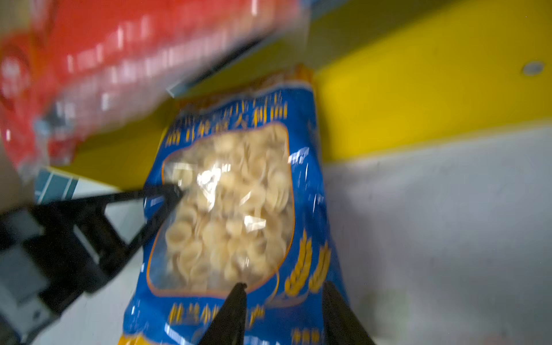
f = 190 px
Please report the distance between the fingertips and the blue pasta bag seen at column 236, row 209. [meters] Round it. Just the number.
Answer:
0.08
